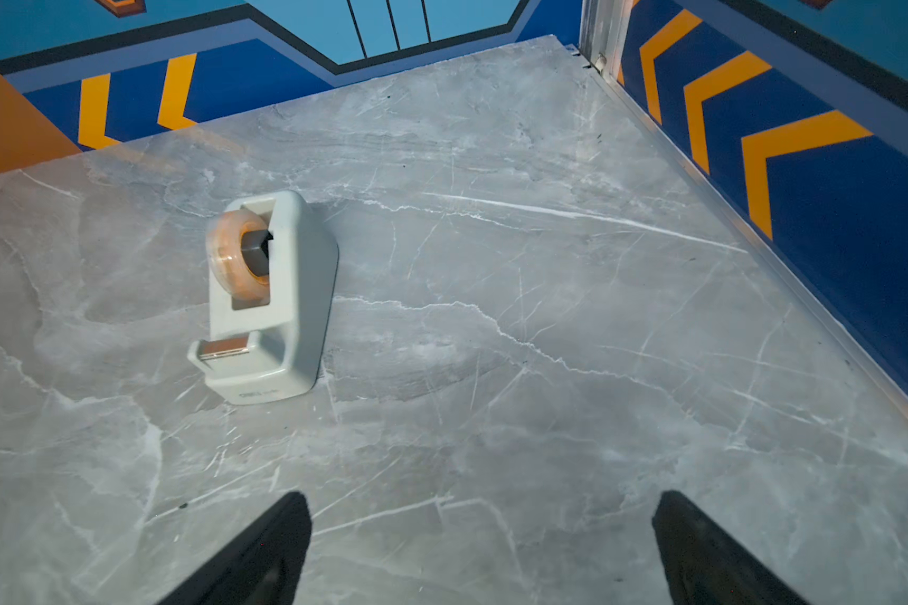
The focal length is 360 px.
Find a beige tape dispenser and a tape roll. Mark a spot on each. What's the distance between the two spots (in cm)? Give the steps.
Beige tape dispenser: pixel (272, 249), depth: about 20.4 cm
Tape roll: pixel (247, 286), depth: about 19.8 cm
Difference across the image: about 2.3 cm
Depth difference = 20.4 - 19.8 = 0.6 cm
Distance = sqrt(difference across the image^2 + depth difference^2) = sqrt(2.3^2 + 0.6^2) = 2.4 cm
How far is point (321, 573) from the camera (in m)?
0.162
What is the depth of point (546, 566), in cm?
15.5
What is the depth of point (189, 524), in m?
0.177
